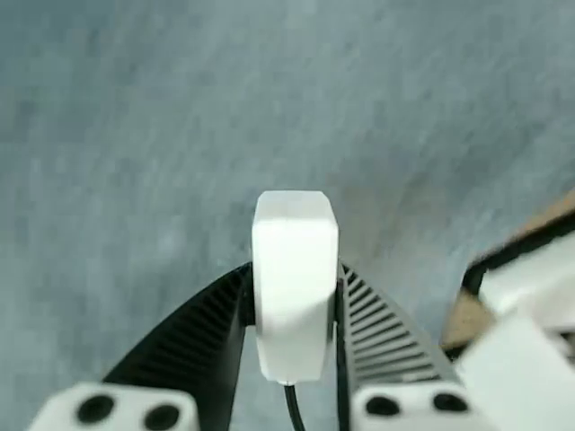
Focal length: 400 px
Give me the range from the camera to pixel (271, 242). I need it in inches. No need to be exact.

4 in

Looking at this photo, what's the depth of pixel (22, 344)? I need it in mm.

173 mm

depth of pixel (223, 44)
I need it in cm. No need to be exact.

13 cm

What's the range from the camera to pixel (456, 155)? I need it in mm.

151 mm

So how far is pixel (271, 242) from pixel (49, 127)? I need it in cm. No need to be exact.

9 cm

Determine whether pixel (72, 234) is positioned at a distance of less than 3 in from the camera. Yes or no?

no

